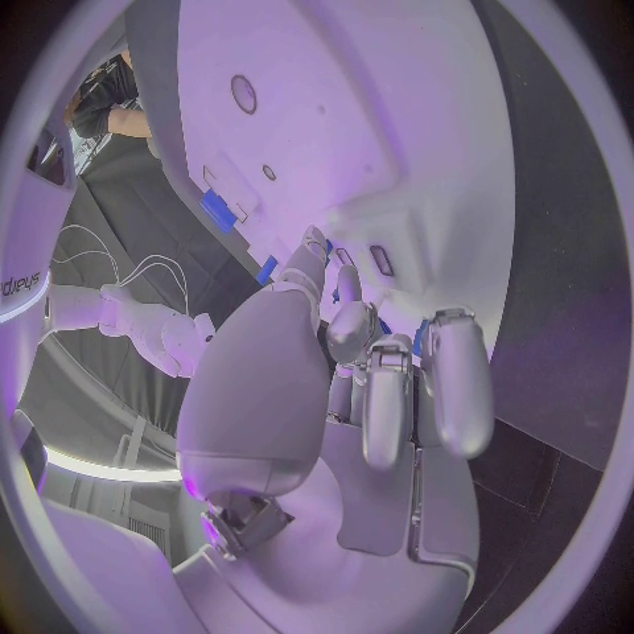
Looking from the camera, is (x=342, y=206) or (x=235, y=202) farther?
(x=235, y=202)

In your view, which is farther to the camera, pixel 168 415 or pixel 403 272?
pixel 168 415

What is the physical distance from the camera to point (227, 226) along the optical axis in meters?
0.245

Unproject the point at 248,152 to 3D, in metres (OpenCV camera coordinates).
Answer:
(-0.058, -0.110, 0.117)

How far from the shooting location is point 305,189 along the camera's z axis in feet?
0.367

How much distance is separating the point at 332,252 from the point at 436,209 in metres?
0.096

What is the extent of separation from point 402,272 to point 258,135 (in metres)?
0.126

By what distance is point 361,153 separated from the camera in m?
0.069

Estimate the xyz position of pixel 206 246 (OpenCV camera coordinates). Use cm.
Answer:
(-66.1, -34.5, 89.7)

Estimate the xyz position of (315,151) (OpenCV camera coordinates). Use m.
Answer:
(-0.002, -0.074, 0.082)

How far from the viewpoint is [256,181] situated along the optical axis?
0.148 m

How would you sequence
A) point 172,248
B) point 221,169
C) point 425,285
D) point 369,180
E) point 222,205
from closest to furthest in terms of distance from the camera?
point 369,180
point 425,285
point 221,169
point 222,205
point 172,248

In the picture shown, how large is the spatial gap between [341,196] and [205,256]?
109.0 cm

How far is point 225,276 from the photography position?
1001mm

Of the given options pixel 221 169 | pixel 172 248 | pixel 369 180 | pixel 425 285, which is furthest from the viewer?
pixel 172 248

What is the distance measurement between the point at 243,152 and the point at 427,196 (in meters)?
0.145

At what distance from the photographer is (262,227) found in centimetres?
23.6

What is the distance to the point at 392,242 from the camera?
3.90 inches

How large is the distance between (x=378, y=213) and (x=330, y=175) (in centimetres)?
3.4

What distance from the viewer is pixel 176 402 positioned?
0.964 m

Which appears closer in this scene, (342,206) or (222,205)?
(342,206)

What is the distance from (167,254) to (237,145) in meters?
1.067

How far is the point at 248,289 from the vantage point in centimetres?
109.4
